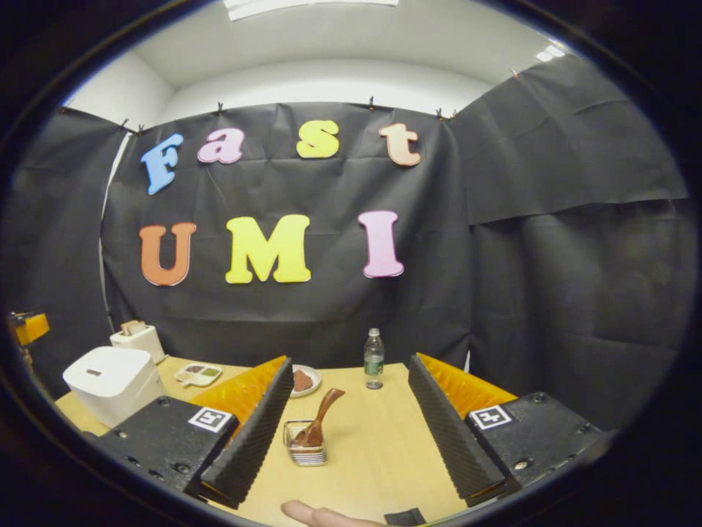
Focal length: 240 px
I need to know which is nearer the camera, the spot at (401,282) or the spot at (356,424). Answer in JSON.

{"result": "spot at (356,424)"}

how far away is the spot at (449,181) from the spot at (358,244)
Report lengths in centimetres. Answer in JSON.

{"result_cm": 57.8}

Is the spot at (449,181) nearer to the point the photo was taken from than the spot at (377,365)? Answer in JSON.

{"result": false}

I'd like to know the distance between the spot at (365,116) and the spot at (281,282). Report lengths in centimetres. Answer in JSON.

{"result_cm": 104.2}

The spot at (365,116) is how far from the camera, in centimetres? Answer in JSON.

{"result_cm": 100.9}

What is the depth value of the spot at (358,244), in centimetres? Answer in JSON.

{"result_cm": 96.3}

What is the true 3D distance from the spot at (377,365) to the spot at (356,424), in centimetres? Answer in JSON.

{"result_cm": 23.3}

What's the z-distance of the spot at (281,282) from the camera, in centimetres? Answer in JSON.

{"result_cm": 92.2}

